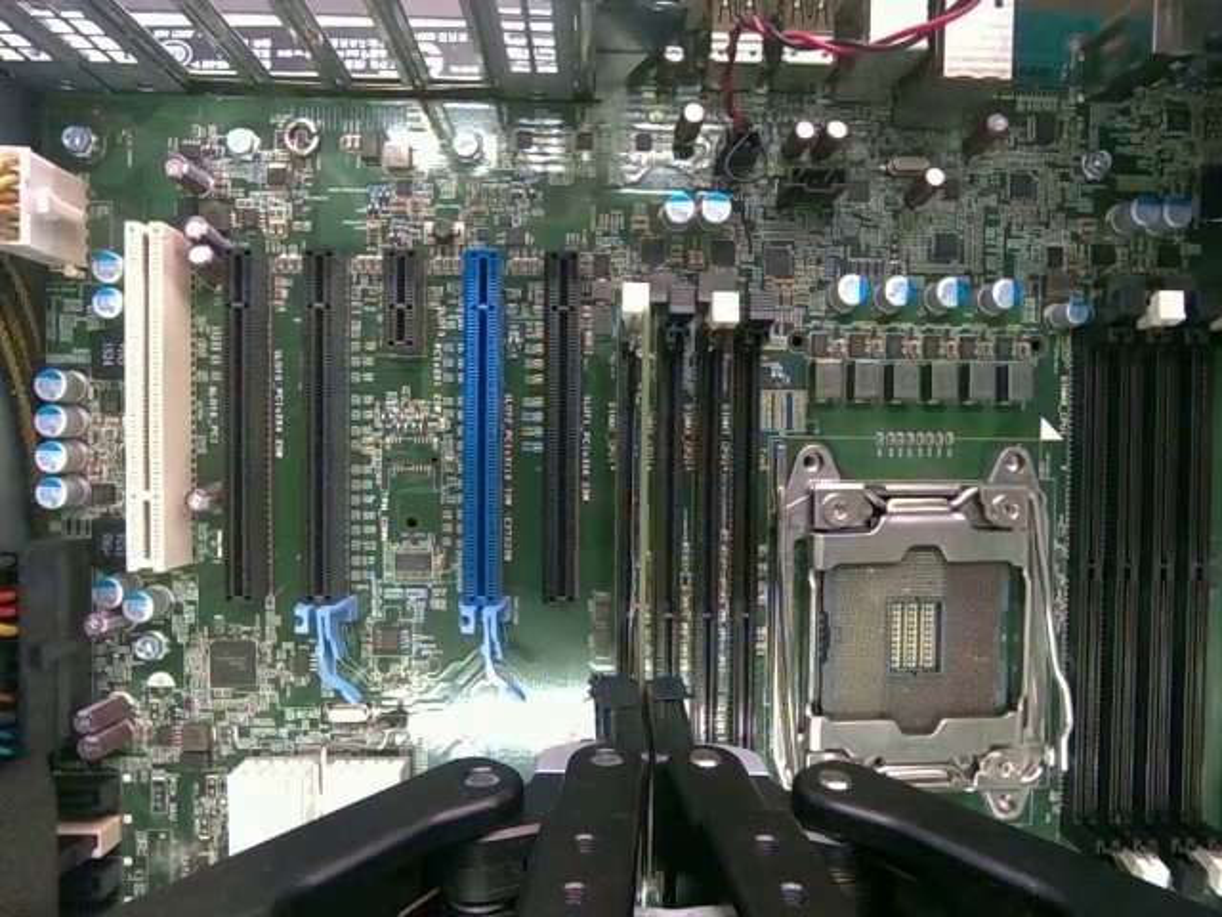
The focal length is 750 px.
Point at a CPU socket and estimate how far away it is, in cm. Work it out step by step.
Pixel: (913, 663)
Endpoints: (772, 628), (1056, 634)
Size in pixels = √((1056 - 772)² + (634 - 628)²) = 284 px
True size ≈ 7.9 cm
Distance from the camera = focal length · true size / size in pixels = 750 · 7.9 / 284 = 20.9 cm
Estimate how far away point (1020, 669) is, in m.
0.204
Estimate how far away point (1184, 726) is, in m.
0.206
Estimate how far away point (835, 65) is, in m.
0.187
